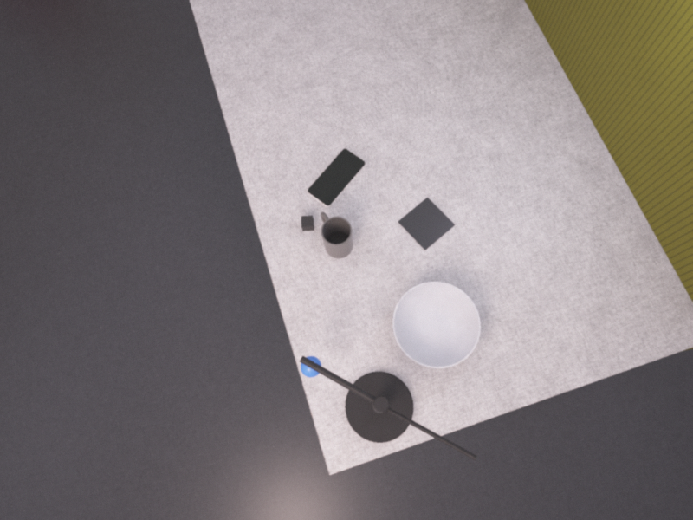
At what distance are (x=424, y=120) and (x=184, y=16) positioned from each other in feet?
4.949

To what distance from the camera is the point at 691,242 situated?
3.517 feet

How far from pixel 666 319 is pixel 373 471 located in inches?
39.15

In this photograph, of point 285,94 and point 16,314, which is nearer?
point 285,94

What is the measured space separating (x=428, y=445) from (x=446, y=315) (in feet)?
2.371

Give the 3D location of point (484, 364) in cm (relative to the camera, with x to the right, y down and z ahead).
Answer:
(30.5, 23.1, 110.9)

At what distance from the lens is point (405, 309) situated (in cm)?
112.8

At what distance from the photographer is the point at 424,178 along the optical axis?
124.9 centimetres

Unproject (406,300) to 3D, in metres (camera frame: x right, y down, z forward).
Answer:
(0.134, 0.090, 1.119)

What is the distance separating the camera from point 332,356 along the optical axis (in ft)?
3.703

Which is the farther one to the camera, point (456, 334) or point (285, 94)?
point (285, 94)

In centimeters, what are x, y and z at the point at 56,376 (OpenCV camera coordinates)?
(-103.4, 41.6, 179.1)

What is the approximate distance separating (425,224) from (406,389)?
15.30 inches

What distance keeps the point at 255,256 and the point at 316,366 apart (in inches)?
41.75

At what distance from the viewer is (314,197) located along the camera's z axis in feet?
4.064

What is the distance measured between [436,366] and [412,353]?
59 mm

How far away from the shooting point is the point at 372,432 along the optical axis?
1.064m

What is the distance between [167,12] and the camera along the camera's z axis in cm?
225.5

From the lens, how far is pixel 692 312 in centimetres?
112.2

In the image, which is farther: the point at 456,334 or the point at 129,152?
the point at 129,152

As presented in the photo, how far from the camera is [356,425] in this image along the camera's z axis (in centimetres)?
106.9

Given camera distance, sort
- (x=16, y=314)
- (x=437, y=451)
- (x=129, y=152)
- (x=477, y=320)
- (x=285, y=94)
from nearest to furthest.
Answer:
(x=477, y=320), (x=285, y=94), (x=437, y=451), (x=16, y=314), (x=129, y=152)

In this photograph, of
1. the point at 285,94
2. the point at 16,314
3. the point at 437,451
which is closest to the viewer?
the point at 285,94
